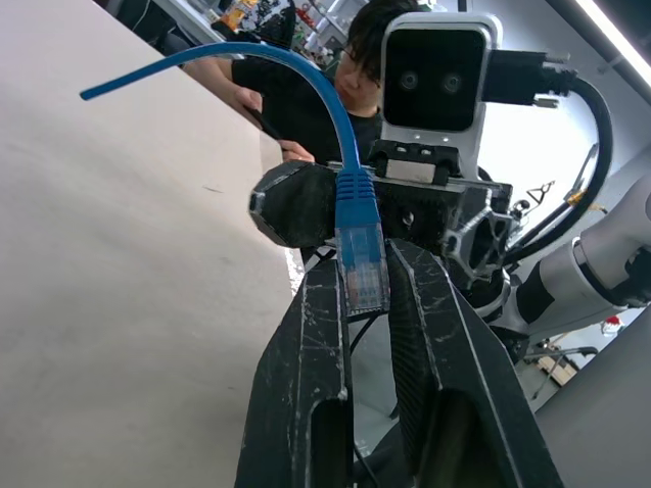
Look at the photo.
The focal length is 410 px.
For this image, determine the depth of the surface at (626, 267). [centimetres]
27.1 centimetres from the camera.

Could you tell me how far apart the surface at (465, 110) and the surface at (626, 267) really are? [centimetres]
Looks like 19.8 centimetres.

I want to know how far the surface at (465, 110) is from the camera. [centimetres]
Roughly 16.1 centimetres from the viewpoint.

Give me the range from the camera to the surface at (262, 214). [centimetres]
Its depth is about 11.5 centimetres.

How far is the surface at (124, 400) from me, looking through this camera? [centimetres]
It's about 17.5 centimetres away.

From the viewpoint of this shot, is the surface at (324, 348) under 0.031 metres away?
no

